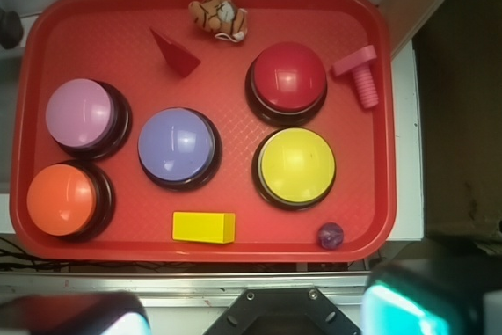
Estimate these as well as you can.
Input: Need depth of the red button at (287,76) from the camera. Answer in millimetres. Digits only.
Output: 280
Input: Tell me the width of the red button at (287,76) in the real world. Answer in millimetres. Digits only.
Output: 72
Input: Give the depth of the red block at (175,54) relative to the camera. Answer in millimetres. Digits only.
Output: 280
